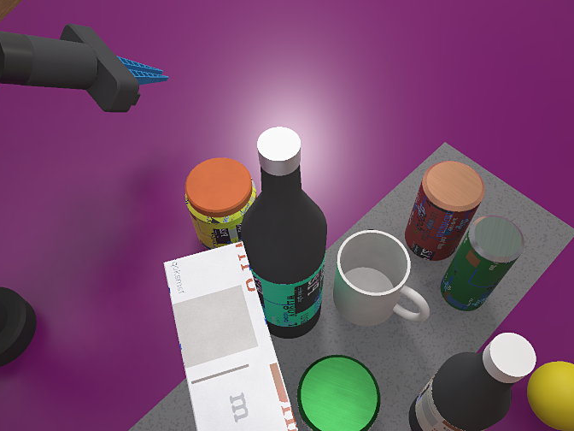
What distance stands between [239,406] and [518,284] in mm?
448

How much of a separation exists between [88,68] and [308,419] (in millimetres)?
442

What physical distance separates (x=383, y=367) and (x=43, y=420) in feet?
1.212

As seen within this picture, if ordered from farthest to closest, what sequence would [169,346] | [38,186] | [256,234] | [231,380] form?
[38,186]
[169,346]
[256,234]
[231,380]

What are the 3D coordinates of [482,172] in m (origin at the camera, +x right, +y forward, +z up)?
(0.266, 0.713, 0.059)

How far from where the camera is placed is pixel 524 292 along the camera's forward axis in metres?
0.621

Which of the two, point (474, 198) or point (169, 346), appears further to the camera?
point (169, 346)

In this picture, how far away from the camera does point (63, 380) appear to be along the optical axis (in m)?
0.580

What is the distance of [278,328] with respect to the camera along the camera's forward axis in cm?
57.4

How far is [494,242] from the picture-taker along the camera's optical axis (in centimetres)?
50.5

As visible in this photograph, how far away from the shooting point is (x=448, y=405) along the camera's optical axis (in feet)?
1.380

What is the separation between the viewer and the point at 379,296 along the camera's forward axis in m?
0.529

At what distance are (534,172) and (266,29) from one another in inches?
18.82

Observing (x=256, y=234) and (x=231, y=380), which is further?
(x=256, y=234)

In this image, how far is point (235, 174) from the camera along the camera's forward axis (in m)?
0.594

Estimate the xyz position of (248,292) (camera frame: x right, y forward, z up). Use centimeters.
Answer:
(-2.5, 33.5, -4.9)

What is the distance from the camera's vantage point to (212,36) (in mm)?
872

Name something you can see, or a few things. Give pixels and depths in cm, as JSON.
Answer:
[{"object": "jar", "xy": [219, 200], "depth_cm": 57.7}, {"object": "ball", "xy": [564, 396], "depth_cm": 49.7}, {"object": "can", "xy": [338, 395], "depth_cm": 53.0}]
